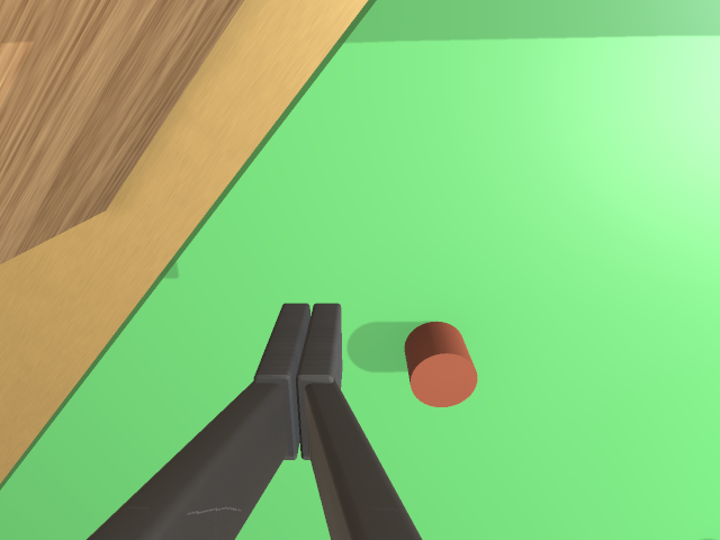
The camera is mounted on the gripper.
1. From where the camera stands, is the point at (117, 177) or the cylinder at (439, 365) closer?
the cylinder at (439, 365)
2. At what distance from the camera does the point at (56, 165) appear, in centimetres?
~49.3 cm
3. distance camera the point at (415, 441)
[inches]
~7.6 in
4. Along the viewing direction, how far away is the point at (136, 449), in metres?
~0.193 m
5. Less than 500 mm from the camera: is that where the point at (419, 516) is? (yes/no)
yes
